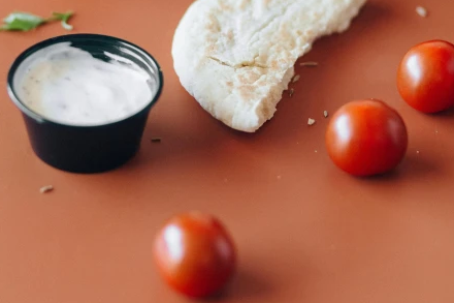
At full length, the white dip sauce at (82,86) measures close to 2 inches.
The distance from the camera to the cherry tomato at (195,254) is 18 inches.
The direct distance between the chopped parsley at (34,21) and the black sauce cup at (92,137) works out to 4 inches.
